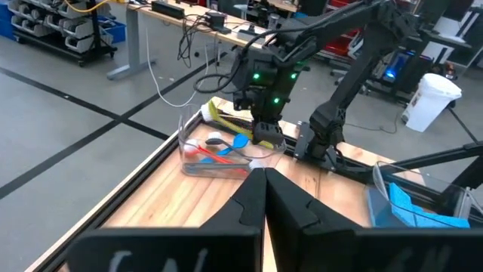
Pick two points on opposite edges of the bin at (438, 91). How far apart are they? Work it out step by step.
True span: about 37.7 cm
Opposite edges: (417, 90), (439, 113)
Span in pixels = sqrt((439 - 417)^2 + (113 - 90)^2) = 32 px
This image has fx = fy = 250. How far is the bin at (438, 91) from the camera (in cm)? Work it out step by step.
Depth = focal length * true span / span in pixels = 250 * 37.7 / 32 = 294.5 cm
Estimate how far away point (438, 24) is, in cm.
336.4
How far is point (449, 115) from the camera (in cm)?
379.5
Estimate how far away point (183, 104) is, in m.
2.425
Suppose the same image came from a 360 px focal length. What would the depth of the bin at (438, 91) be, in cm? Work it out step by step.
Depth = focal length * true span / span in pixels = 360 * 37.7 / 32 = 424.1 cm
